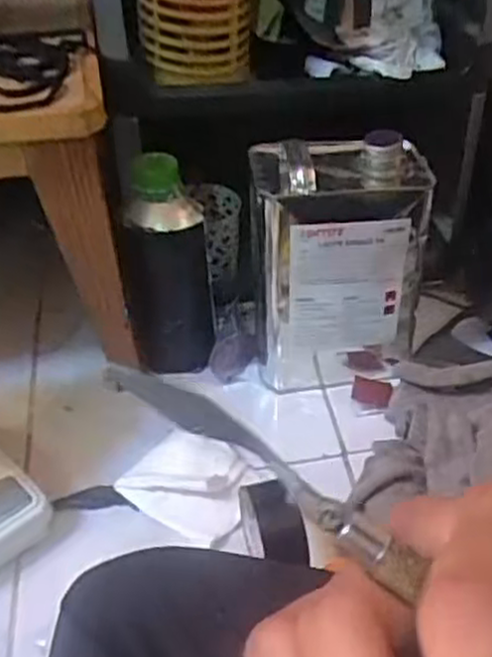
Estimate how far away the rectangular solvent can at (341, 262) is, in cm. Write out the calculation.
Edge pixels: (346, 140), (344, 383)
Real size ≈ 25.4 cm
Size in the image = √((346 - 344)² + (383 - 140)²) = 243 px
Focal length ≈ 750 px
Depth = focal length · real size / size in the image = 750 · 25.4 / 243 = 78.4 cm
